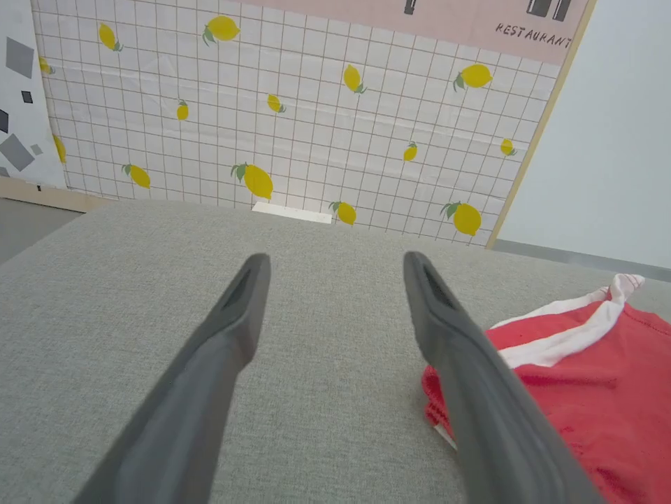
camera depth of the point at <245, 249> - 35.4 centimeters
the point at <245, 249>–the point at <84, 38> distance - 82.1 centimeters
lens-to-point at <177, 292> distance - 28.3 centimeters
sensor-to-point at <350, 59> distance - 76.4 centimeters
closer to camera (the point at <587, 311> vs the point at <412, 262>) - the point at <412, 262>
the point at <84, 38> depth (from camera) - 75.0 centimeters
sensor-to-point at <35, 292> distance - 26.6 centimeters
Distance (the point at <35, 292>, the point at <350, 59>) - 74.7 centimeters
